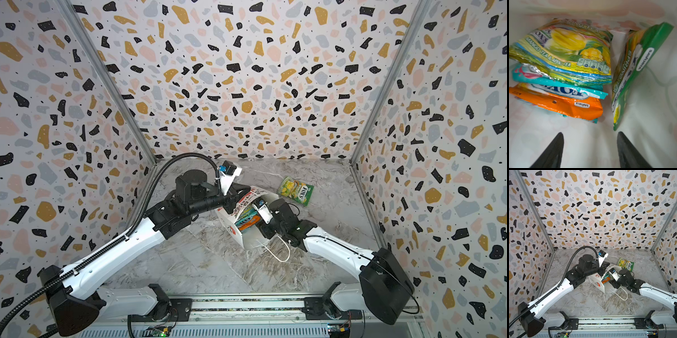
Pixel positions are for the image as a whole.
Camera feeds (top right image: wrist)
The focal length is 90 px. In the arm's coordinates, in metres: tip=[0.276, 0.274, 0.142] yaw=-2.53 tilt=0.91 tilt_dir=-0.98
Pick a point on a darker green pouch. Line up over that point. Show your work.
Darker green pouch: at (638, 69)
Where the gripper would land: (588, 135)
Error right in the picture ≈ 0.057 m
Error up in the picture ≈ 0.066 m
Picture right, in the arm's axes = (cos(yaw), sin(yaw)) = (cos(-2.53), sin(-2.53)) = (-0.819, -0.574)
Picture up, in the arm's axes = (-sin(yaw), cos(yaw)) = (0.574, -0.819)
Move = error right × picture right + error up × picture up = 0.057 × (-0.819, -0.574) + 0.066 × (0.574, -0.819) = (-0.009, -0.087) m
Goal = tip + move = (0.276, 0.274) + (-0.009, -0.087) = (0.267, 0.187) m
Distance to move = √((-0.009)² + (-0.087)²) = 0.087 m
Already lined up (within 0.02 m)? 0.087 ≥ 0.02, so no
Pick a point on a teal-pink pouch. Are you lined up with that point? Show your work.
Teal-pink pouch: at (558, 85)
Where the gripper would land: (588, 135)
Error right in the picture ≈ -0.042 m
Error up in the picture ≈ 0.059 m
Picture right, in the arm's axes = (cos(yaw), sin(yaw)) = (cos(-2.53), sin(-2.53)) = (-0.819, -0.574)
Picture up, in the arm's axes = (-sin(yaw), cos(yaw)) = (0.574, -0.819)
Move = error right × picture right + error up × picture up = -0.042 × (-0.819, -0.574) + 0.059 × (0.574, -0.819) = (0.068, -0.024) m
Goal = tip + move = (0.276, 0.274) + (0.068, -0.024) = (0.344, 0.250) m
Distance to move = √(0.068² + (-0.024)²) = 0.072 m
Lined up (within 0.02 m)? 0.072 ≥ 0.02, so no
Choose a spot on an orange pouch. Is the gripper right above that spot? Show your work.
Orange pouch: at (560, 106)
Where the gripper would land: (588, 135)
Error right in the picture ≈ -0.043 m
Error up in the picture ≈ 0.038 m
Picture right, in the arm's axes = (cos(yaw), sin(yaw)) = (cos(-2.53), sin(-2.53)) = (-0.819, -0.574)
Picture up, in the arm's axes = (-sin(yaw), cos(yaw)) = (0.574, -0.819)
Move = error right × picture right + error up × picture up = -0.043 × (-0.819, -0.574) + 0.038 × (0.574, -0.819) = (0.057, -0.006) m
Goal = tip + move = (0.276, 0.274) + (0.057, -0.006) = (0.333, 0.268) m
Distance to move = √(0.057² + (-0.006)²) = 0.057 m
Lined up (within 0.02 m)? 0.057 ≥ 0.02, so no
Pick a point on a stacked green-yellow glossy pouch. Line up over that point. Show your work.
Stacked green-yellow glossy pouch: at (565, 53)
Where the gripper would land: (588, 135)
Error right in the picture ≈ -0.034 m
Error up in the picture ≈ 0.098 m
Picture right, in the arm's axes = (cos(yaw), sin(yaw)) = (cos(-2.53), sin(-2.53)) = (-0.819, -0.574)
Picture up, in the arm's axes = (-sin(yaw), cos(yaw)) = (0.574, -0.819)
Move = error right × picture right + error up × picture up = -0.034 × (-0.819, -0.574) + 0.098 × (0.574, -0.819) = (0.084, -0.061) m
Goal = tip + move = (0.276, 0.274) + (0.084, -0.061) = (0.360, 0.213) m
Distance to move = √(0.084² + (-0.061)²) = 0.104 m
Already lined up (within 0.02 m)? 0.104 ≥ 0.02, so no
